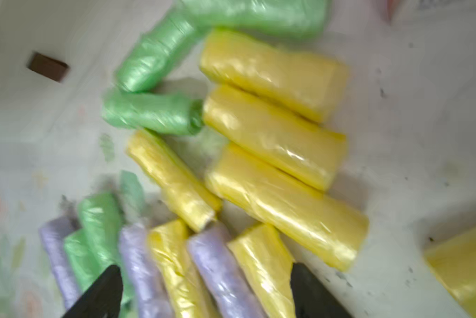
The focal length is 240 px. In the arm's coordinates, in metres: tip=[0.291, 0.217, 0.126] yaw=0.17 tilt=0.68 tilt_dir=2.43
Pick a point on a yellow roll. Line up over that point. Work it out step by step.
Yellow roll: pixel (188, 199)
Where the gripper would land: (260, 219)
Offset right in the image ~ -0.057 m
Offset up in the image ~ 0.009 m
Image right, in the arm's axes = (cos(yaw), sin(yaw)) = (cos(0.17), sin(0.17)) = (0.986, 0.169)
Image up, in the arm's axes = (-sin(yaw), cos(yaw)) = (-0.169, 0.986)
Move = offset right * image right + offset up * image up = -0.057 * (0.986, 0.169) + 0.009 * (-0.169, 0.986) = (-0.058, -0.001) m
Target = tip + move = (0.291, 0.217) + (-0.058, -0.001) = (0.233, 0.216) m
Length of the move = sqrt((-0.058)**2 + (-0.001)**2) = 0.058 m
Lined up to begin with (within 0.02 m)? 0.058 >= 0.02, so no
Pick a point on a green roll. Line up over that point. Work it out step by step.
Green roll: pixel (282, 5)
Where the gripper would land: (260, 219)
Offset right in the image ~ 0.018 m
Offset up in the image ~ 0.139 m
Image right, in the arm's axes = (cos(yaw), sin(yaw)) = (cos(0.17), sin(0.17)) = (0.986, 0.169)
Image up, in the arm's axes = (-sin(yaw), cos(yaw)) = (-0.169, 0.986)
Move = offset right * image right + offset up * image up = 0.018 * (0.986, 0.169) + 0.139 * (-0.169, 0.986) = (-0.006, 0.140) m
Target = tip + move = (0.291, 0.217) + (-0.006, 0.140) = (0.285, 0.357) m
Length of the move = sqrt((-0.006)**2 + 0.140**2) = 0.140 m
Lined up to begin with (within 0.02 m)? 0.140 >= 0.02, so no
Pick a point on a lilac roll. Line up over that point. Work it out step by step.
Lilac roll: pixel (245, 317)
Where the gripper would land: (260, 219)
Offset right in the image ~ -0.010 m
Offset up in the image ~ -0.065 m
Image right, in the arm's axes = (cos(yaw), sin(yaw)) = (cos(0.17), sin(0.17)) = (0.986, 0.169)
Image up, in the arm's axes = (-sin(yaw), cos(yaw)) = (-0.169, 0.986)
Move = offset right * image right + offset up * image up = -0.010 * (0.986, 0.169) + (-0.065) * (-0.169, 0.986) = (0.001, -0.066) m
Target = tip + move = (0.291, 0.217) + (0.001, -0.066) = (0.292, 0.151) m
Length of the move = sqrt(0.001**2 + (-0.066)**2) = 0.066 m
Lined up to begin with (within 0.02 m)? 0.066 >= 0.02, so no
